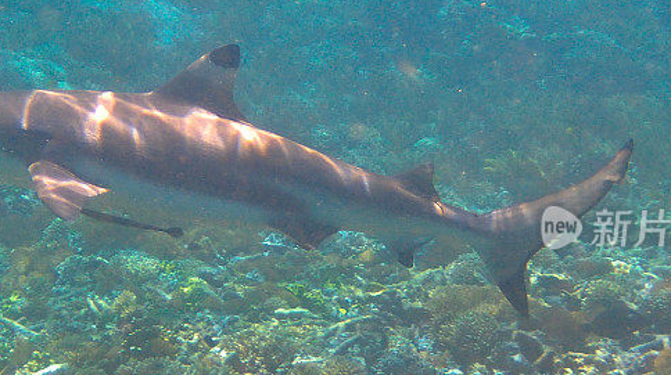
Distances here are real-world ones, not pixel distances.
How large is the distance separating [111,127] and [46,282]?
5979mm

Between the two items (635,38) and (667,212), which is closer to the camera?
(667,212)

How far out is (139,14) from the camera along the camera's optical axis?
24.1 m

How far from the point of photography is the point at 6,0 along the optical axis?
22801mm

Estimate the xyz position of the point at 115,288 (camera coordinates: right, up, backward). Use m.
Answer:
(-4.08, -1.88, -9.27)

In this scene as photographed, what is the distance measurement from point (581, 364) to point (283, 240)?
6674mm

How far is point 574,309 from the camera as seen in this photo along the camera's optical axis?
9587 millimetres

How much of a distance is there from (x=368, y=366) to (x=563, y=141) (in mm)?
14759

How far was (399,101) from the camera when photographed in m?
22.6

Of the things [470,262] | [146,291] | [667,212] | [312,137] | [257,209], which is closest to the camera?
[257,209]

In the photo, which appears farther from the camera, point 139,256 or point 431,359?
point 139,256

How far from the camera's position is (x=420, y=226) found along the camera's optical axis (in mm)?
5599

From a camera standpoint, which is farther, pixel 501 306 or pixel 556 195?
pixel 501 306

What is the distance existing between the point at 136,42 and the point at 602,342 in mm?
20585

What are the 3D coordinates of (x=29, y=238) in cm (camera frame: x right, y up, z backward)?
(-689, -115, -1120)

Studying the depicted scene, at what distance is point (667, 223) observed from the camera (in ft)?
48.0

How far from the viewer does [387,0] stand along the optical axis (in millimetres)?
26626

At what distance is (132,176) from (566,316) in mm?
7070

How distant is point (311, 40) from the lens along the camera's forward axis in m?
24.8

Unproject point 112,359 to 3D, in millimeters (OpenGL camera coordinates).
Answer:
(-2950, -2275, -6553)

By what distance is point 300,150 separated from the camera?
218 inches

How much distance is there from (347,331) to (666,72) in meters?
25.6

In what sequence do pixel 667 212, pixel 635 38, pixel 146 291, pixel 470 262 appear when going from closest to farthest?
pixel 146 291, pixel 470 262, pixel 667 212, pixel 635 38
